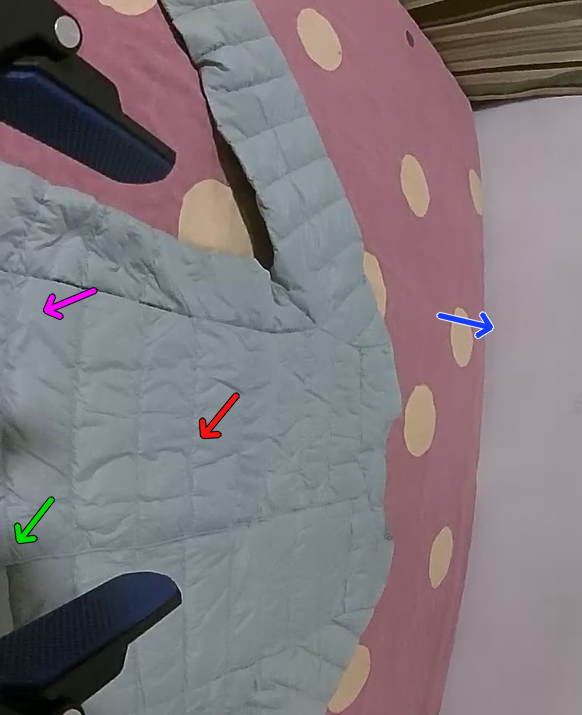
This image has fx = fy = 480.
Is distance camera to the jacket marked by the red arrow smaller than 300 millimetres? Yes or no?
no
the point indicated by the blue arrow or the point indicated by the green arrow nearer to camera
point indicated by the green arrow
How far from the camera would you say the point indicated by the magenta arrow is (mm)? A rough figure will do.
289
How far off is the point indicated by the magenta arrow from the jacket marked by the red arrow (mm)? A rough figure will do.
167
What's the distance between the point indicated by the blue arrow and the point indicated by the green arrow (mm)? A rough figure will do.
969
